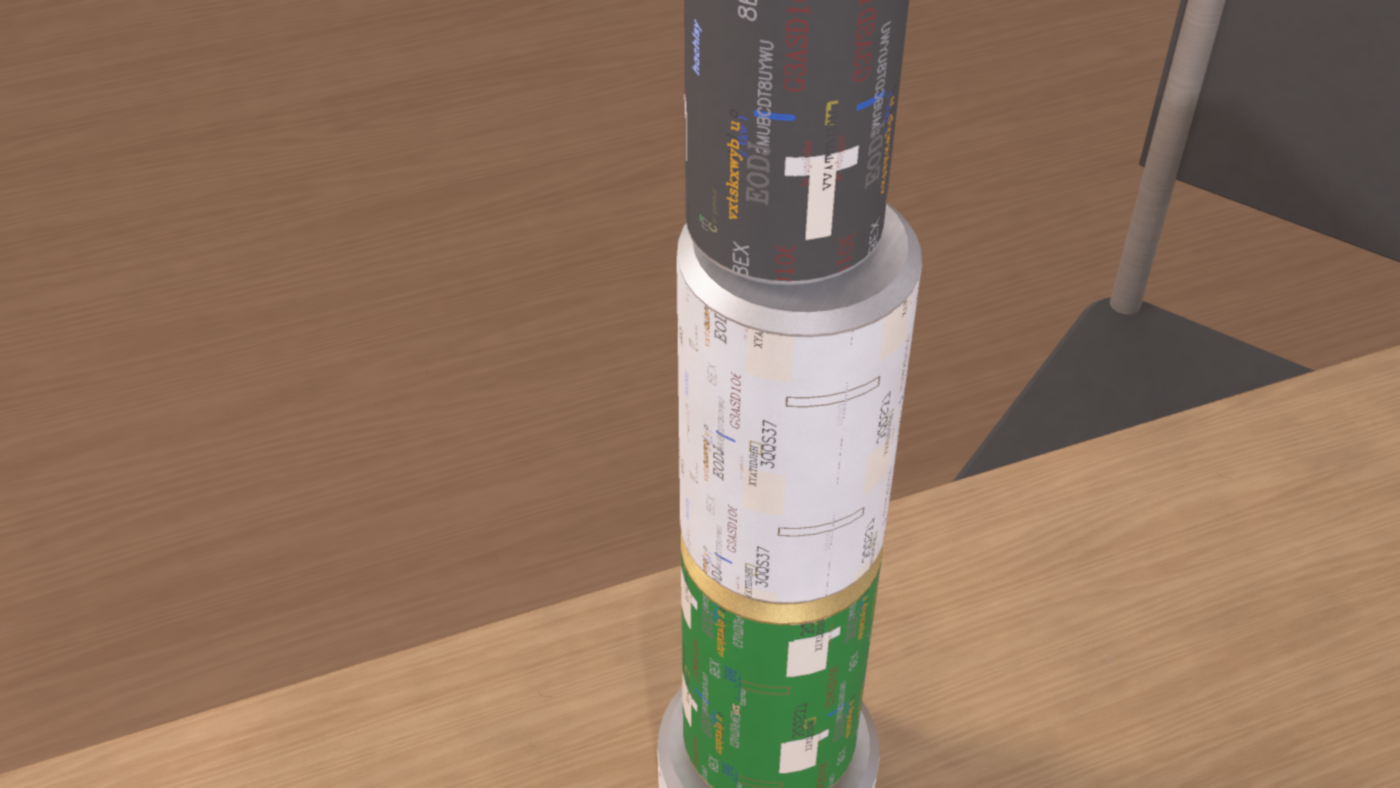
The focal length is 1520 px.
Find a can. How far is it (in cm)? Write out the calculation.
Pixel: (792, 418)
Edges: (679, 405), (902, 403)
Span in pixels = sqrt((902 - 679)**2 + (405 - 403)**2) = 223 px
True span ~ 6.3 cm
Distance from the camera = focal length * true span / span in pixels = 1520 * 6.3 / 223 = 42.9 cm
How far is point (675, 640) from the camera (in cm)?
65.5
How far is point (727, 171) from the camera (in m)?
0.371
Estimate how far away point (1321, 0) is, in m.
1.133
